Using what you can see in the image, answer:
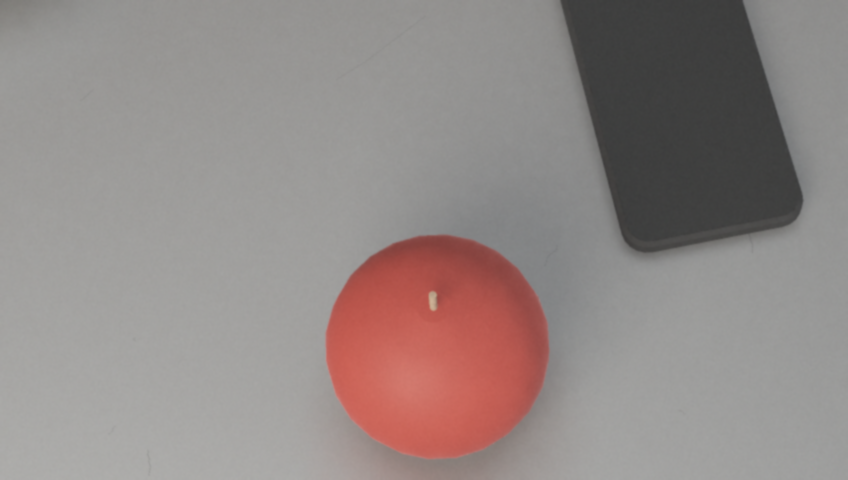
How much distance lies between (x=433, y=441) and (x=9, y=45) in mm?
255

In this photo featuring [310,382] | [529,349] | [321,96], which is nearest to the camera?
[529,349]

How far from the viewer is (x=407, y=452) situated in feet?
2.162

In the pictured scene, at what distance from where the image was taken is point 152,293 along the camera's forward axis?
0.722m

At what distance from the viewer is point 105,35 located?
0.770m

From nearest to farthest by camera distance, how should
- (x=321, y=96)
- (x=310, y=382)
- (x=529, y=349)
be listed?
1. (x=529, y=349)
2. (x=310, y=382)
3. (x=321, y=96)

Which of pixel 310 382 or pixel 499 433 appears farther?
pixel 310 382

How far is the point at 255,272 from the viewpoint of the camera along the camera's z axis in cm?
72.4

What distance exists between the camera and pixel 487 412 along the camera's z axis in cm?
64.2

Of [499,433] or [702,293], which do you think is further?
[702,293]

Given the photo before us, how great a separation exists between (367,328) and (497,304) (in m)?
0.044

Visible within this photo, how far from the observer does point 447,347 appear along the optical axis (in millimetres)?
633

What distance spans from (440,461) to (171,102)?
183 mm

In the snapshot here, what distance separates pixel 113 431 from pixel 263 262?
85 millimetres

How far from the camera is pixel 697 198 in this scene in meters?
0.720

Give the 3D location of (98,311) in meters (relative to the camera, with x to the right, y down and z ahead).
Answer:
(-0.122, 0.027, 0.720)

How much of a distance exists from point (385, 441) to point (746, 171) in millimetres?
178

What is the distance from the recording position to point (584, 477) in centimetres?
68.6

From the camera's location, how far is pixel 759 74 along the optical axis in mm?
741

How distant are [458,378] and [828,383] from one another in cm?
15.0

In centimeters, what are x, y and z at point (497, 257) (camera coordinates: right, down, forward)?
(2.5, 0.6, 66.0)

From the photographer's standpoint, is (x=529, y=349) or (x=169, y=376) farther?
(x=169, y=376)

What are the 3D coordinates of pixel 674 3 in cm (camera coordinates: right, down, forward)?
(9.9, -9.3, 75.6)
